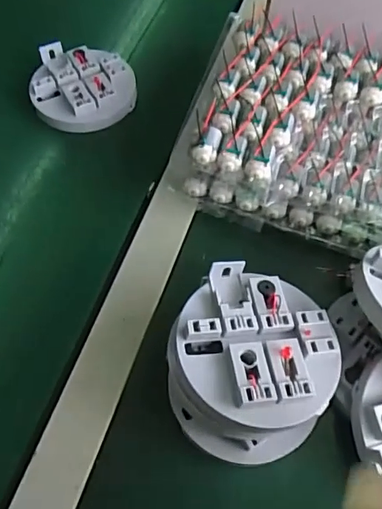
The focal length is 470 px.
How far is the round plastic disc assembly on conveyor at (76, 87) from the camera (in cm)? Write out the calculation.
Edges: (28, 88), (136, 88)
Actual size ≈ 10.9 cm
Size in the image = 136 - 28 = 108 px
Distance from the camera = focal length * actual size / size in the image = 470 * 10.9 / 108 = 47.4 cm
